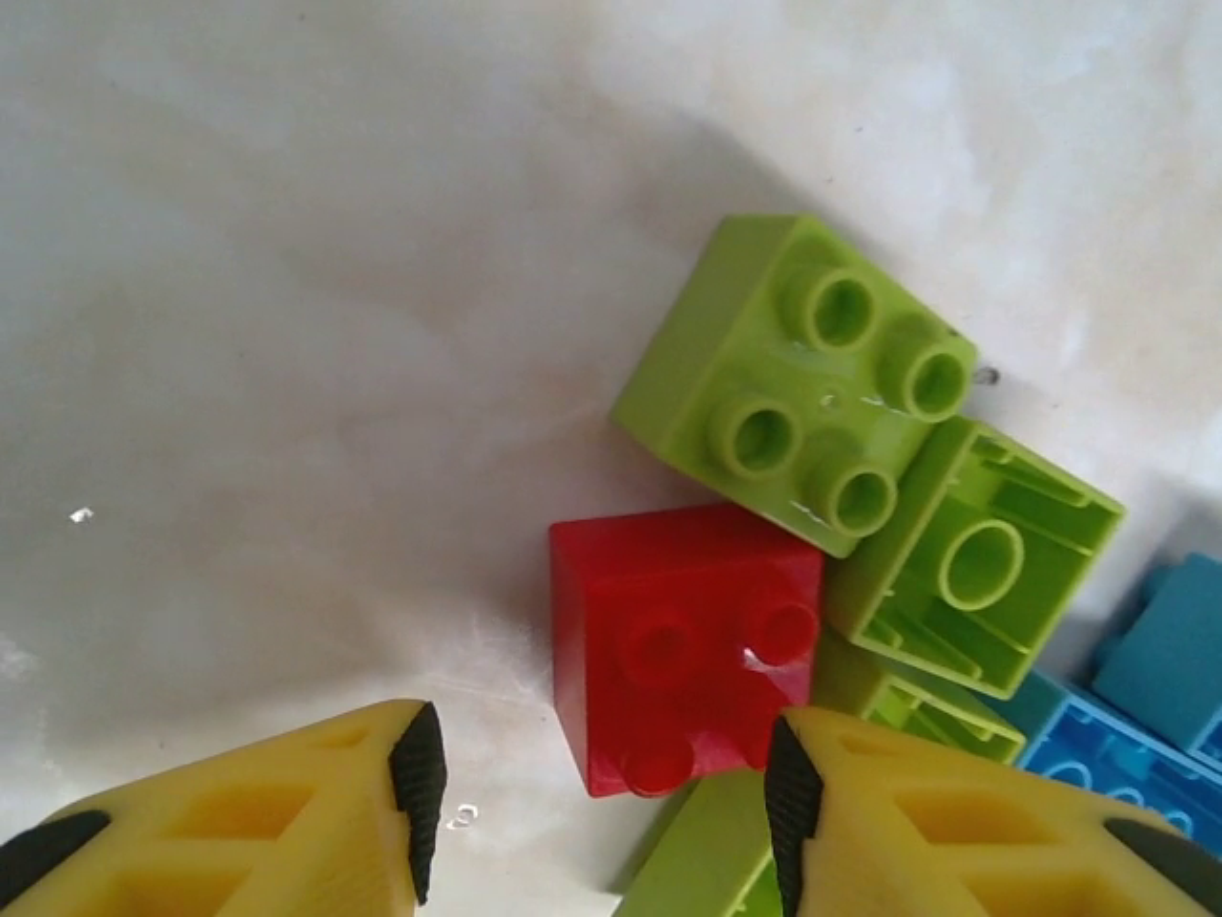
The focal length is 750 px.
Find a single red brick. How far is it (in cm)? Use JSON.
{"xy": [678, 640], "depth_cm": 9.1}
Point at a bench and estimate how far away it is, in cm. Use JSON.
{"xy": [287, 287], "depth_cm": 8.6}
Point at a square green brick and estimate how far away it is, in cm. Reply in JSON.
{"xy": [793, 383], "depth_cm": 8.7}
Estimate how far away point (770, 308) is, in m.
0.08
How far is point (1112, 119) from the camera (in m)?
0.11
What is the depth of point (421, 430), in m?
0.10
